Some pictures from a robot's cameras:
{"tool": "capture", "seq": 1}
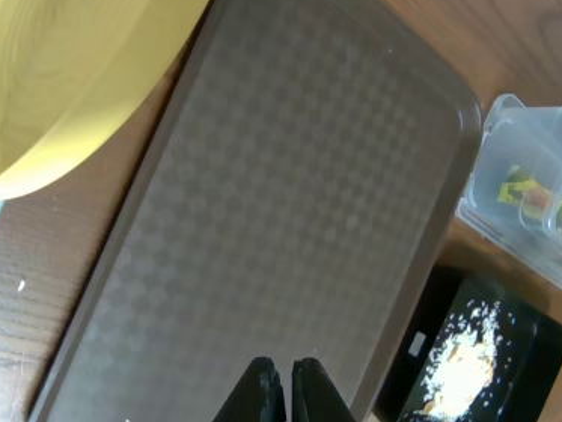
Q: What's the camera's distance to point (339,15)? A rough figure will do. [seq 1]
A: 15 inches.
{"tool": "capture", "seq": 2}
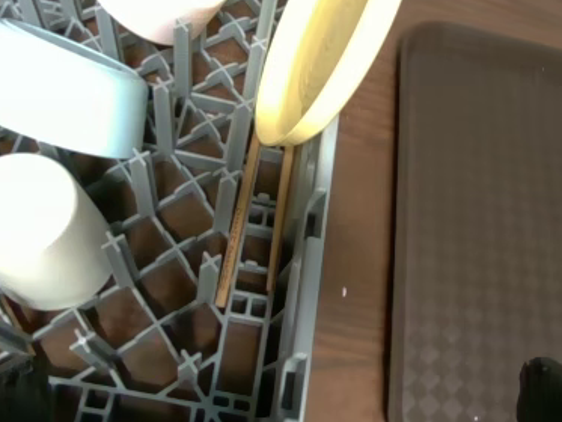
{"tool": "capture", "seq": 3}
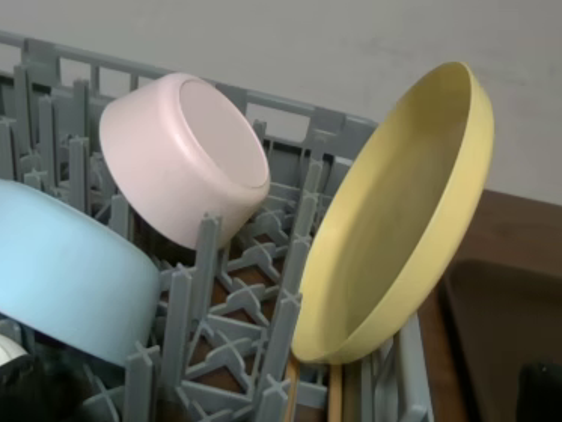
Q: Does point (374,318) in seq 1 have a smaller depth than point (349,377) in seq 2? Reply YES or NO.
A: NO.
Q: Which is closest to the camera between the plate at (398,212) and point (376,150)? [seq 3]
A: The plate at (398,212).
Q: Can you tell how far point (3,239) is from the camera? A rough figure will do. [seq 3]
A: 8 inches.
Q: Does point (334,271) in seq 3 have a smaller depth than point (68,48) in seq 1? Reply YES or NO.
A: NO.
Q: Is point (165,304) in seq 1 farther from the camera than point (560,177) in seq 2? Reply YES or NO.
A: NO.
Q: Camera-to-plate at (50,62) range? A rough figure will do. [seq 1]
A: 7 inches.
